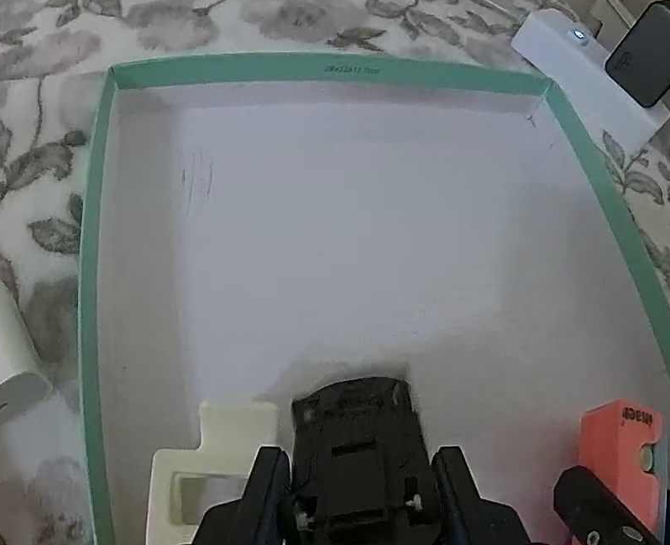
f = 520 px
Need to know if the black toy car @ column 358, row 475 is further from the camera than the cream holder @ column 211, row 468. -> Nope.
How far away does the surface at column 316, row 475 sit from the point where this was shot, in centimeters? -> 10.6
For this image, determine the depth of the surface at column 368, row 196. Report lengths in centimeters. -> 22.8
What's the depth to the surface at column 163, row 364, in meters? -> 0.175
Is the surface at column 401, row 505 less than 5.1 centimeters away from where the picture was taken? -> Nope.
